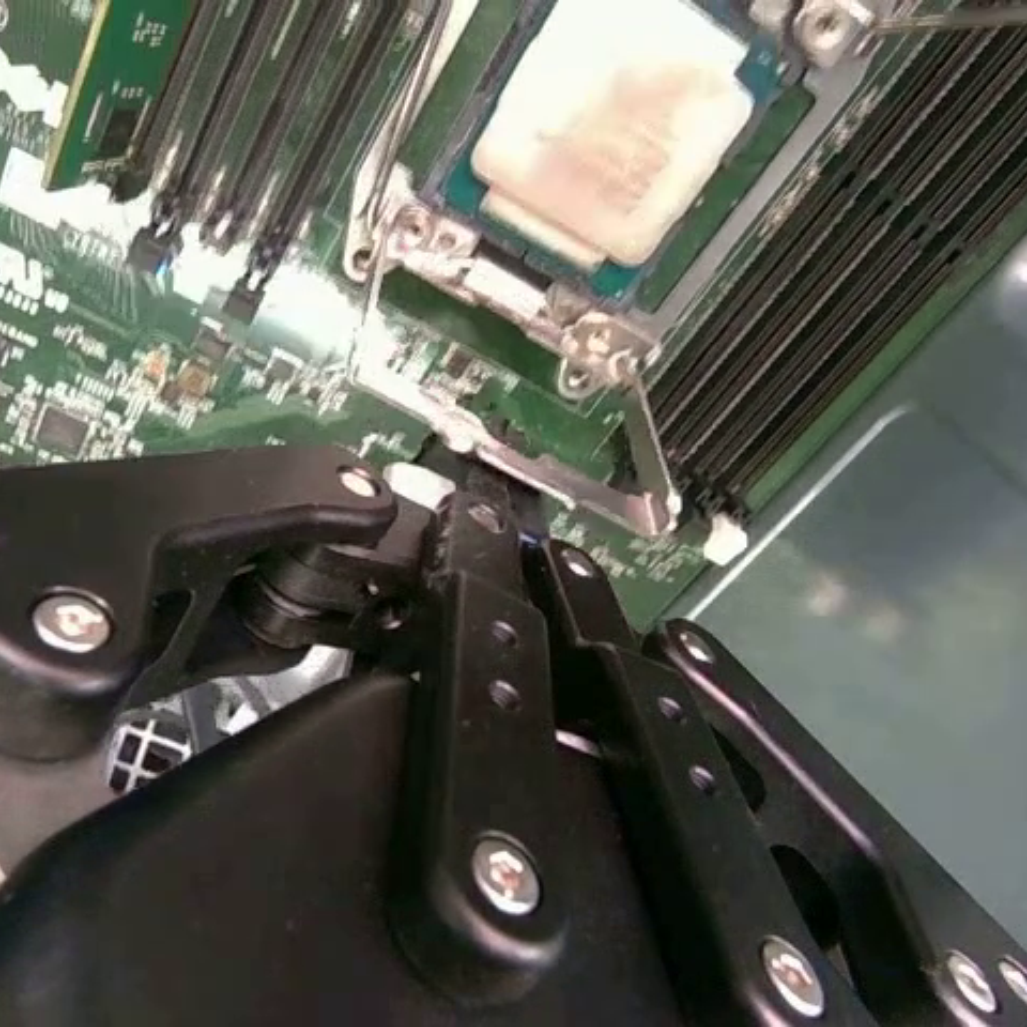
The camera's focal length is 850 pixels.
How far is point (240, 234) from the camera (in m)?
0.176
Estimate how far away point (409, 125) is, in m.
0.165
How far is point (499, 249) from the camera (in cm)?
17.8
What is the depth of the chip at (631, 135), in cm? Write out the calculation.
Physical size ≈ 4.3 cm
Opposite edges: (519, 64), (705, 182)
Size in the image = √((705 - 519)² + (182 - 64)²) = 220 px
Depth = focal length × physical size / size in the image = 850 × 4.3 / 220 = 16.6 cm
